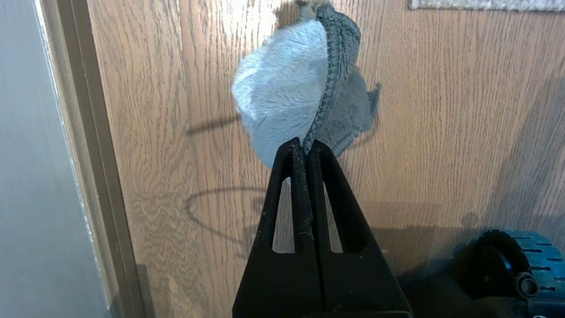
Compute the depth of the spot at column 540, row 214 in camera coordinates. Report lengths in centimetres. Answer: It's 53.0 cm away.
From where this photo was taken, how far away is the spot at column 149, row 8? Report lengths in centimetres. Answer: Approximately 42.3 cm.
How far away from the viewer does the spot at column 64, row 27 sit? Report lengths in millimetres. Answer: Approximately 377 mm.
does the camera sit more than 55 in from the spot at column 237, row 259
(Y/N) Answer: N.
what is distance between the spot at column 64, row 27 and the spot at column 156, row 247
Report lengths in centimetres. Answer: About 35.4 cm apart.
